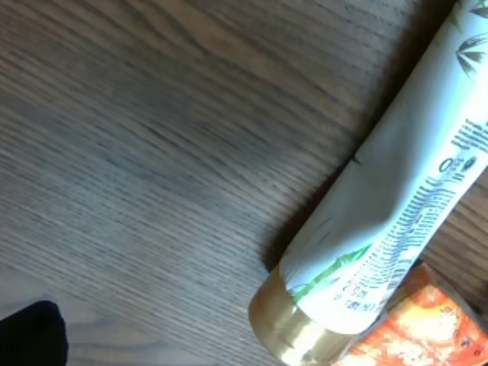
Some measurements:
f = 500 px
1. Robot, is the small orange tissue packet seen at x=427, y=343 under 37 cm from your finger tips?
yes
